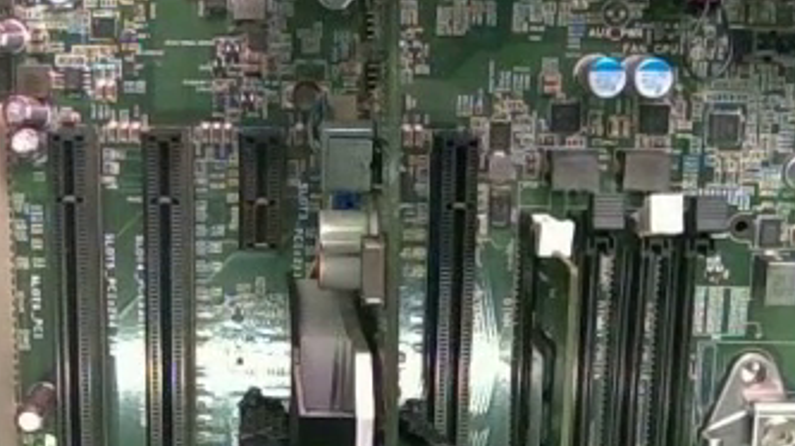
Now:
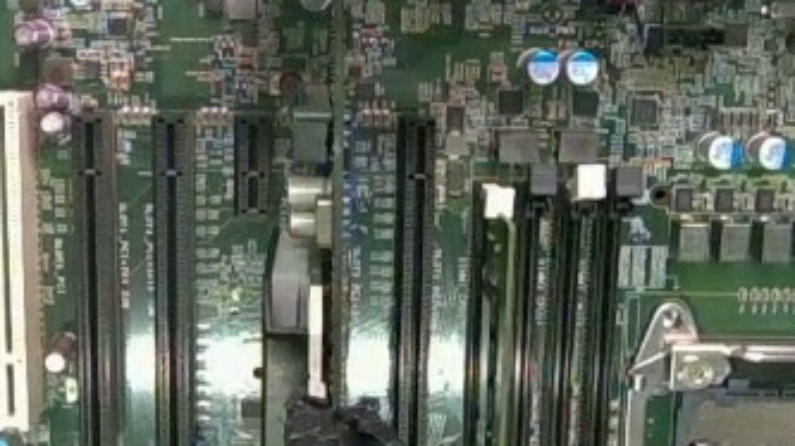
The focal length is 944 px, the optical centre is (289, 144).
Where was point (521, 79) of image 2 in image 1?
[579, 91]
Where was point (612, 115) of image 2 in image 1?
[686, 133]
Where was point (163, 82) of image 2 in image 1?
[156, 93]
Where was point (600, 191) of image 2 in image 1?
[677, 226]
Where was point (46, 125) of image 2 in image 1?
[18, 143]
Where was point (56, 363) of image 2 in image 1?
[30, 422]
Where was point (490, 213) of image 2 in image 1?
[544, 250]
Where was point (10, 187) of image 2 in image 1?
out of view
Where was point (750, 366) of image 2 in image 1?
out of view
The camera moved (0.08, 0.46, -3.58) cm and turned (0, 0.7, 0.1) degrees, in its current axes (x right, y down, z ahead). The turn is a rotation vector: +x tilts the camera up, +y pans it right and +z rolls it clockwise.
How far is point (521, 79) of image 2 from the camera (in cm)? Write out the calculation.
Match in image 1: (579, 91)
Lens distortion: small
Without the rotation = (579, 91) rotated by (0, -0.7, -0.1) degrees = (566, 91)
Disparity in x = 566 - 521 = 45 px
Pixels from centre = 566 - 289 = 277 px
Depth = (focal length * move right - pixels from centre * move ahead) / disparity = (944 * 0.08 - 277 * (-3.58)) / 45 = (75.52 - (-991.66)) / 45 = 1067.18 / 45 = 23.7 cm
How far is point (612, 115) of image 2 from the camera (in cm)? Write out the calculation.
Match in image 1: (686, 133)
Lens distortion: small
Without the rotation = (686, 133) rotated by (0, -0.7, -0.1) degrees = (672, 132)
Disparity in x = 672 - 612 = 60 px
Pixels from centre = 672 - 289 = 383 px
Depth = (focal length * move right - pixels from centre * move ahead) / disparity = (944 * 0.08 - 383 * (-3.58)) / 60 = (75.52 - (-1371.14)) / 60 = 1446.66 / 60 = 24.1 cm
